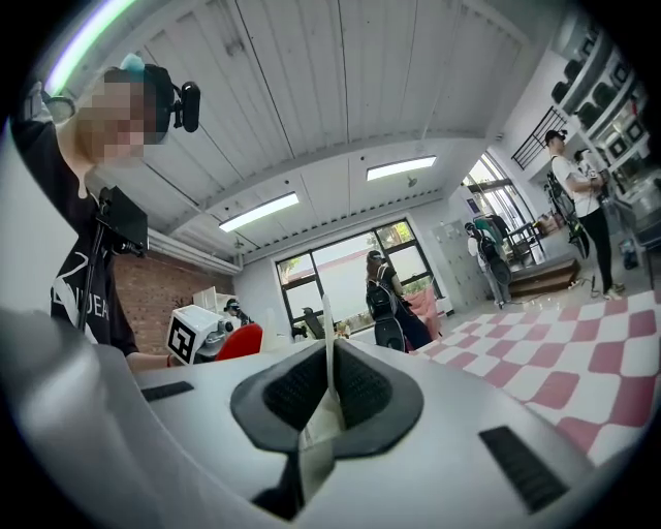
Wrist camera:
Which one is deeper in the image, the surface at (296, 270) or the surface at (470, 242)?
the surface at (296, 270)
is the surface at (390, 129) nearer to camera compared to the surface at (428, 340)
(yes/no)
no
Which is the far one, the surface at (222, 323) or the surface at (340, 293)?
the surface at (340, 293)
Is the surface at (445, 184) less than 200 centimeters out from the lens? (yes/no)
no
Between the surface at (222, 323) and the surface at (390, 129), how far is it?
264 centimeters
